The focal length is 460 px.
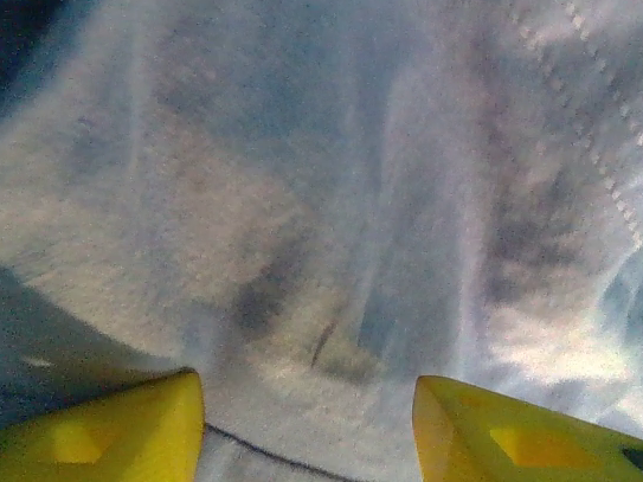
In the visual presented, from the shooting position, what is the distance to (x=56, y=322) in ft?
0.238

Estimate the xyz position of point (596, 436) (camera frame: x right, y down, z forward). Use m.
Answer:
(0.039, 0.028, 0.068)

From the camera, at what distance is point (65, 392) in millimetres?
79

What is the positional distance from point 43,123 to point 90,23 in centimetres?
1.6

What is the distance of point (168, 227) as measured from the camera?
0.074 m

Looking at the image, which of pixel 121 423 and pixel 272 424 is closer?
pixel 121 423

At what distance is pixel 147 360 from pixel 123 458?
2.1 centimetres

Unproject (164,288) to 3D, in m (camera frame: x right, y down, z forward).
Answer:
(-0.026, 0.008, 0.076)

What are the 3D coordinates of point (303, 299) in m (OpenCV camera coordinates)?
(-0.003, 0.011, 0.085)

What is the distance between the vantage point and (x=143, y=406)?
0.074 m

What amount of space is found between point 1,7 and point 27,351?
52 mm

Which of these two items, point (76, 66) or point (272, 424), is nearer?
point (76, 66)

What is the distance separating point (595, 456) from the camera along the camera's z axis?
0.206 feet

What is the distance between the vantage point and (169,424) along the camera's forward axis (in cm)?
7.3

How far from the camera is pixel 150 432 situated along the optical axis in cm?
6.7

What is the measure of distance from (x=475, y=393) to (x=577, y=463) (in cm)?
1.9

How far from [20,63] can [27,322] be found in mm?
40

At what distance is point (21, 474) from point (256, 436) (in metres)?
0.047

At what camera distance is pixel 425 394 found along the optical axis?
0.086 metres

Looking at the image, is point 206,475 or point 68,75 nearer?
point 68,75

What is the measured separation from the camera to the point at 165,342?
0.078 meters
